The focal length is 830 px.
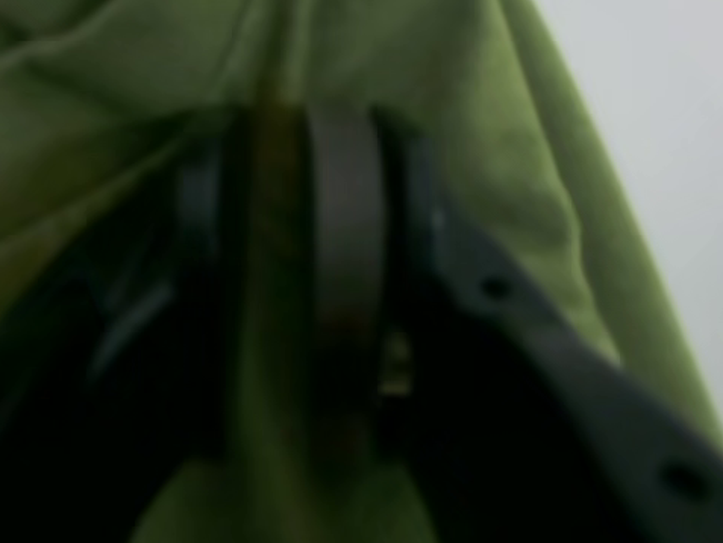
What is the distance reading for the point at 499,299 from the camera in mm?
86

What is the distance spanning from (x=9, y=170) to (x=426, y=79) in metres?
0.06

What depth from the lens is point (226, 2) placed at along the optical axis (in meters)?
0.11

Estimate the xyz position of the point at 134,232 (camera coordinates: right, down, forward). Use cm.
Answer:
(-2.6, -0.5, 9.4)

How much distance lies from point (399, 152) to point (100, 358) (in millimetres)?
42

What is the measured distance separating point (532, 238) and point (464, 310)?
1.42 inches

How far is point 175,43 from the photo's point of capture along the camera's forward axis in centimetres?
11.4

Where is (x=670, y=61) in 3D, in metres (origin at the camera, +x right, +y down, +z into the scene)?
(0.045, -0.031, 0.123)

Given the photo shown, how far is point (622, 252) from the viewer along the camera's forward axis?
0.408ft

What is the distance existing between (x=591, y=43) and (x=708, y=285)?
41mm

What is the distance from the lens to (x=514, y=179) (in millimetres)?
116

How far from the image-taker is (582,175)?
123 millimetres

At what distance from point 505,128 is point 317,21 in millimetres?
30

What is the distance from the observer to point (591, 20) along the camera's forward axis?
0.12 metres

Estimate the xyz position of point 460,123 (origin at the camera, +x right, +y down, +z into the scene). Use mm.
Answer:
(13, -21, 115)

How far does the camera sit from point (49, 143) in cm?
11.9

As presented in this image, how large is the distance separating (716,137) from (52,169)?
9.9 cm

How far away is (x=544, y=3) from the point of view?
12.5cm
